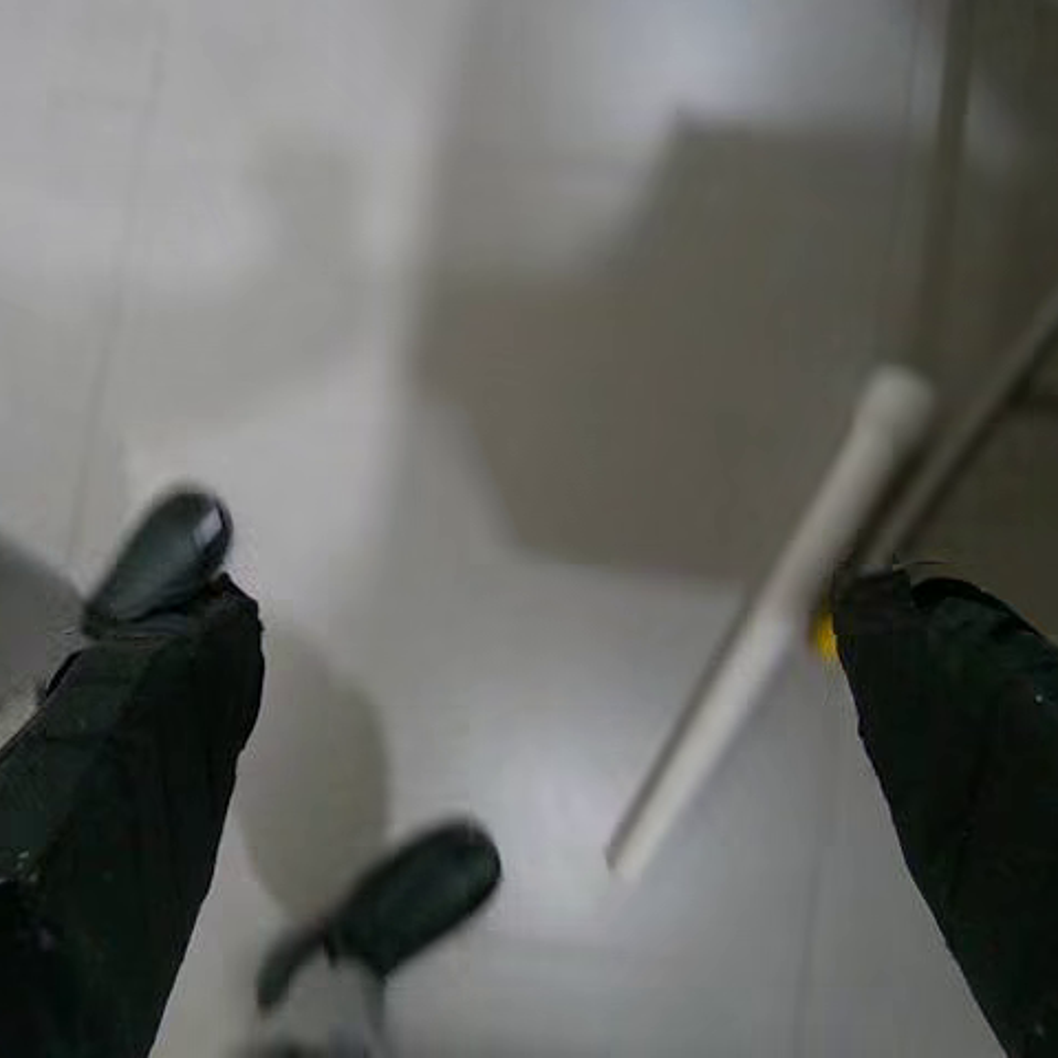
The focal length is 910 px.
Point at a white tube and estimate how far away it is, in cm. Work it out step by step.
Pixel: (889, 424)
Endpoints: (632, 877), (913, 376)
Size in pixels = √((913 − 632)² + (877 − 376)²) = 574 px
Physical size ≈ 41.6 cm
Distance from the camera = focal length × physical size ÷ size in pixels = 910 × 41.6 ÷ 574 = 66.0 cm
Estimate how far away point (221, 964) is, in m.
0.646
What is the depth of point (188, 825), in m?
0.084
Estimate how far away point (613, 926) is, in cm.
65.3
